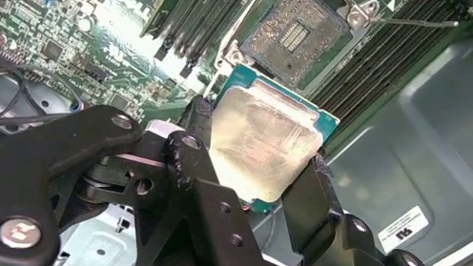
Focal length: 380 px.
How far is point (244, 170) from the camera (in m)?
0.15
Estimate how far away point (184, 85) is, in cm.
28.6
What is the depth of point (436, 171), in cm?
22.0
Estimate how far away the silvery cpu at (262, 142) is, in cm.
14.9
